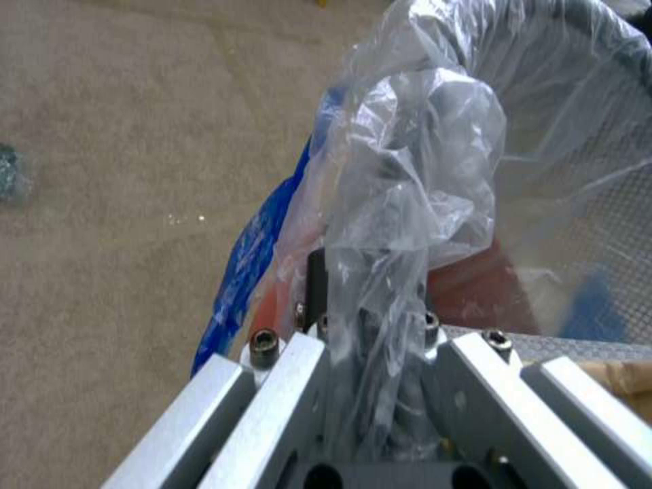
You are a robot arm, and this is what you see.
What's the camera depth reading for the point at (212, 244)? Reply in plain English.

About 57.1 centimetres from the camera.

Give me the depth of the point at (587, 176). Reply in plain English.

Around 17.9 centimetres.

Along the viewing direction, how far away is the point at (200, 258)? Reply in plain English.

The camera is 54.7 centimetres from the point at (200, 258).

